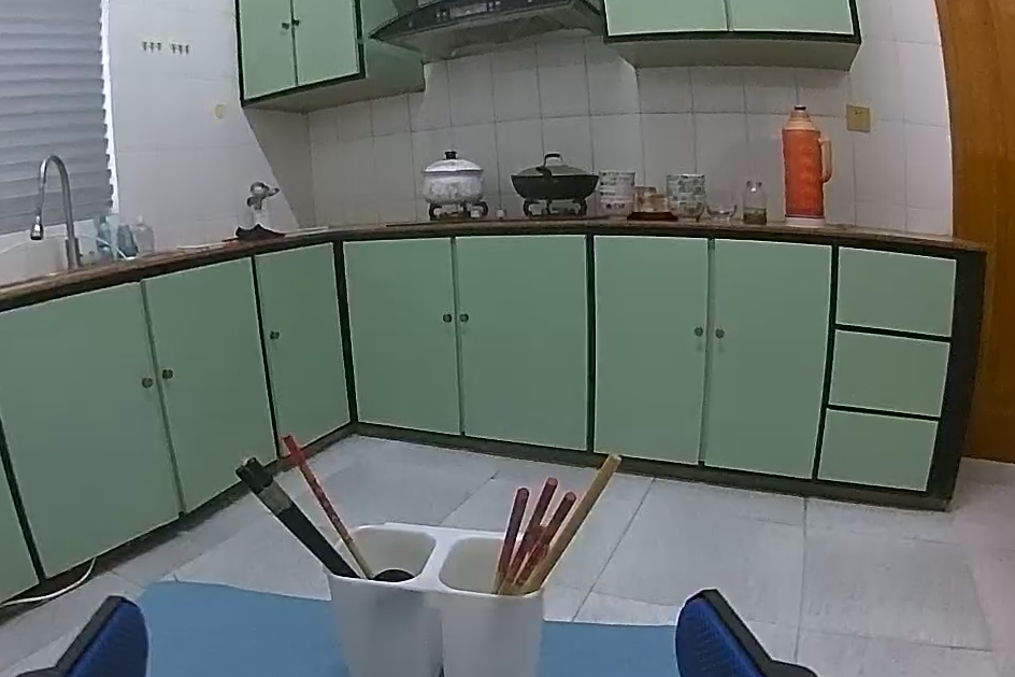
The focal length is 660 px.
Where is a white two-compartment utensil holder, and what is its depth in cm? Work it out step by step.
Location: (425, 625)
Endpoints: (333, 608), (541, 631)
Apparent size = sqrt((541 - 333)**2 + (631 - 608)**2) = 209 px
Actual size ~ 14.4 cm
Depth = focal length * actual size / apparent size = 660 * 14.4 / 209 = 45.5 cm
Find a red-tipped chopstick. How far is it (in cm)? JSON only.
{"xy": [503, 587], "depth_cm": 40.1}
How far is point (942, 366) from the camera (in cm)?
140.7
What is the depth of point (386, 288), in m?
2.338
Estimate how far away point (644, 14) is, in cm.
165.1
